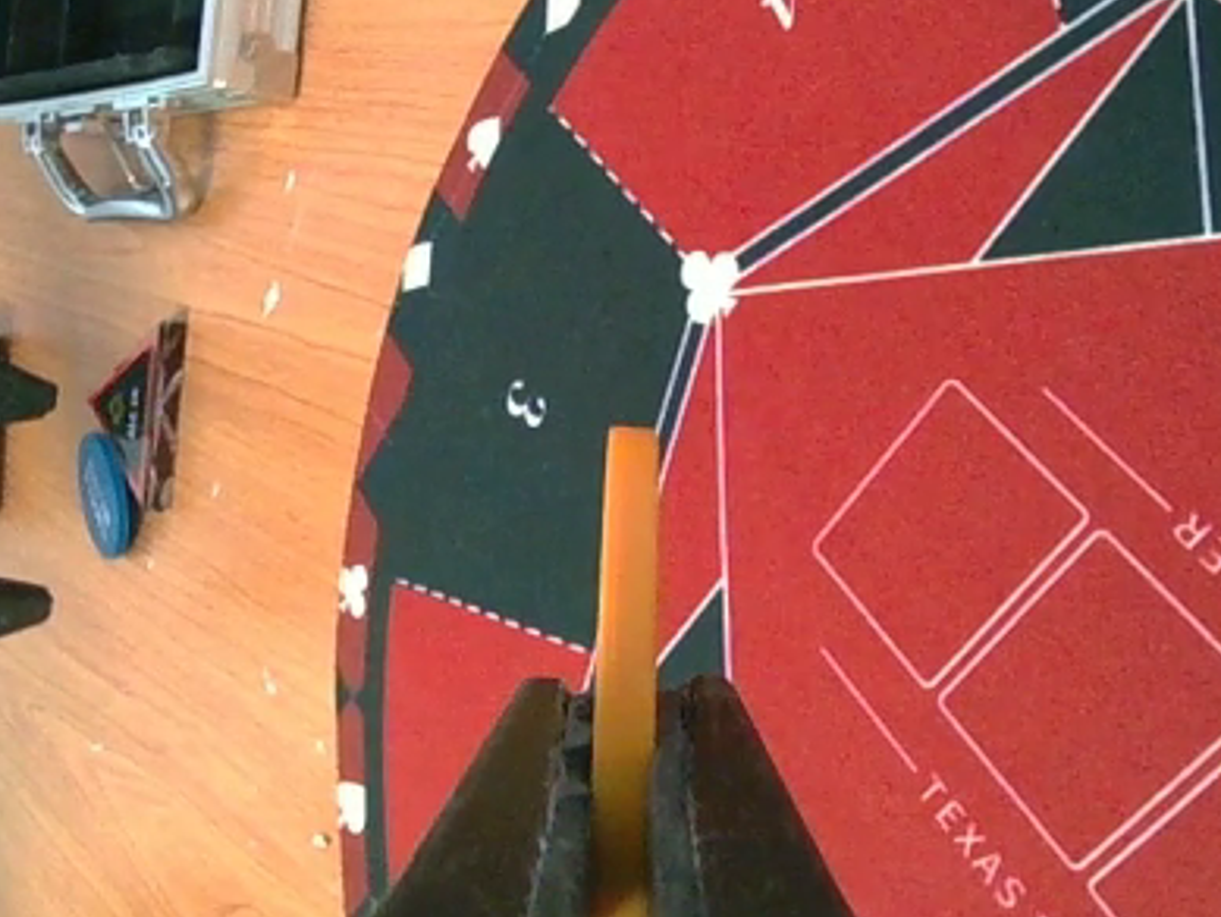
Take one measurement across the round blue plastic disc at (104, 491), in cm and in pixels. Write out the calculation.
Actual size ≈ 4.6 cm
Opposite edges: (88, 437), (124, 554)
Size in the image = √((124 − 88)² + (554 − 437)²) = 122 px
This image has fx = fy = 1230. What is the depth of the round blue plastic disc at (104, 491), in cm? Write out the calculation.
Depth = focal length × actual size ÷ size in the image = 1230 × 4.6 ÷ 122 = 46.4 cm
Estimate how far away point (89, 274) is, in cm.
50.1
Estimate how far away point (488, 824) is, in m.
0.07
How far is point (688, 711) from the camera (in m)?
0.08
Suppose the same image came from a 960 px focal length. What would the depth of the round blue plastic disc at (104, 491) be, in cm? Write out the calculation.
Depth = focal length × actual size ÷ size in the image = 960 × 4.6 ÷ 122 = 36.2 cm
